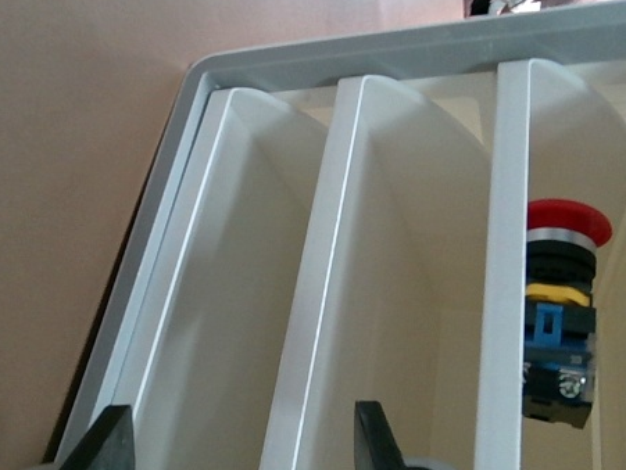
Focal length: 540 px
Where in the image can you see the red-capped button?
Answer: (560,308)
Report the depth value at the point at (58,293). Use centimetres.
Answer: roughly 19.6 cm
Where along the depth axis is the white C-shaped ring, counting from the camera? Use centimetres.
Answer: This image doesn't seem to have a white C-shaped ring in it.
i need the depth for the point at (124,178)
Use centimetres.
Answer: roughly 22.5 cm
